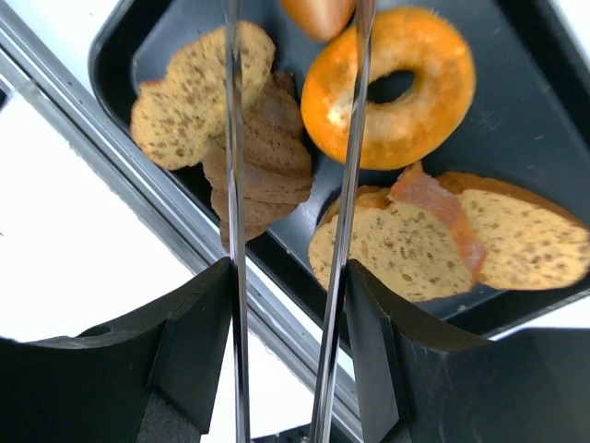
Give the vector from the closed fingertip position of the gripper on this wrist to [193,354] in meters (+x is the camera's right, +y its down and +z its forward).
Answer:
(-0.023, 0.017, -0.054)

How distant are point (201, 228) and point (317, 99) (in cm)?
16.6

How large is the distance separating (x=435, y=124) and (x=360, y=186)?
7.0 cm

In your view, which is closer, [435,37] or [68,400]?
[68,400]

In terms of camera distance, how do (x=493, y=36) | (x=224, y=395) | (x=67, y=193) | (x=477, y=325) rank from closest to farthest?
(x=493, y=36) < (x=477, y=325) < (x=67, y=193) < (x=224, y=395)

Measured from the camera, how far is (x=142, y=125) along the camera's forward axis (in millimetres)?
221

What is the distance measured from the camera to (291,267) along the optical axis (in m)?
0.30

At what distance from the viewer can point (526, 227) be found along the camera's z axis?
232 mm

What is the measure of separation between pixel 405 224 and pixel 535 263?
9.9cm

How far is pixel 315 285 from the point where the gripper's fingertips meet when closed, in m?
0.16

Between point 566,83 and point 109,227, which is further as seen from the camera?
point 109,227

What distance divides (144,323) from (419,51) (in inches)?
7.18

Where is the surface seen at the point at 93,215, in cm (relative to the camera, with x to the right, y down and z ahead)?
(-18.4, -0.3, 31.6)

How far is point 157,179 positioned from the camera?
0.31 metres

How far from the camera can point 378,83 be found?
0.23m

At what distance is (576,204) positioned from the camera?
242mm

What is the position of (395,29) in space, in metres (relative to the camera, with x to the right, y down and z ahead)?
(0.048, -0.097, 0.184)

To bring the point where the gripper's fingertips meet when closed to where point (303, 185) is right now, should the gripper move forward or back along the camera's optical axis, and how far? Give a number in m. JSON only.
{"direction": "forward", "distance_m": 0.078}

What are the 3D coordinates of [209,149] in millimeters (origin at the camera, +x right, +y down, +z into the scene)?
(-59, -44, 227)

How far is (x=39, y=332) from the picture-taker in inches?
16.28

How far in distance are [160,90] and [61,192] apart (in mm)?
170

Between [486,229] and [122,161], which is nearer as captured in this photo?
[486,229]

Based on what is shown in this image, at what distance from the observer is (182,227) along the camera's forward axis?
322mm

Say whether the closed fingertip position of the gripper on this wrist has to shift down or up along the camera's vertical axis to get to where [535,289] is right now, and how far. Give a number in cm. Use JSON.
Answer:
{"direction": "down", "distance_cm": 3.0}

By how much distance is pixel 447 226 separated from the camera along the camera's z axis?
0.22 metres

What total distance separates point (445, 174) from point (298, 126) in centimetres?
10.6

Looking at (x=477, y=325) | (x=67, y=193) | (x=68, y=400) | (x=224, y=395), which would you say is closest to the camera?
(x=68, y=400)
